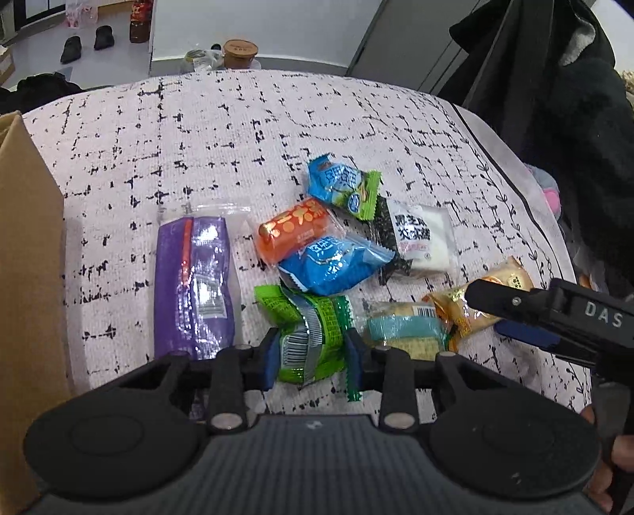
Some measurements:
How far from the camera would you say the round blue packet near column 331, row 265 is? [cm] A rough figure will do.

Maybe 16 cm.

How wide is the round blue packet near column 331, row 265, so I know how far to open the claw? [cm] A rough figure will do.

I'd estimate 3 cm.

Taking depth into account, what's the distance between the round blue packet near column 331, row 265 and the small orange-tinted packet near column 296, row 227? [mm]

Close to 32 mm.

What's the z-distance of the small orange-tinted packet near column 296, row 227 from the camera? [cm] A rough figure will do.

That's 17 cm.

